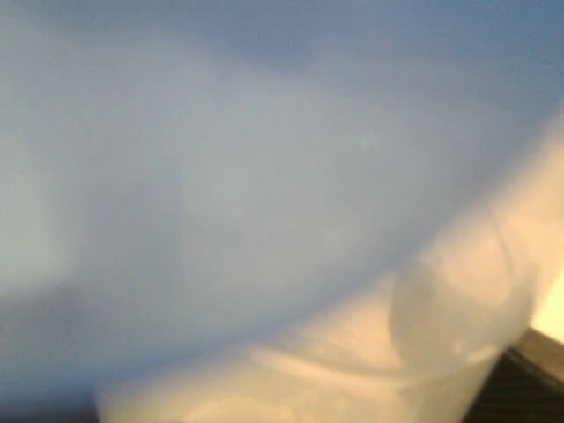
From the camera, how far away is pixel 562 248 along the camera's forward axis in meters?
0.27
